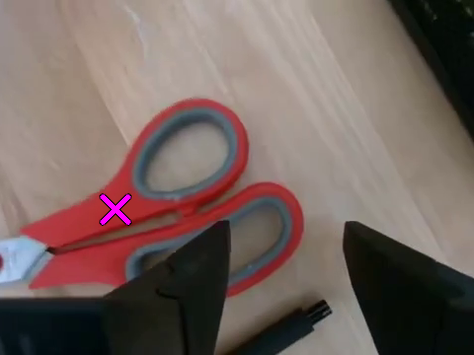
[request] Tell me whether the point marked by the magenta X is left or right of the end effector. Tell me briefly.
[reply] It's left for the point marked by the magenta X.
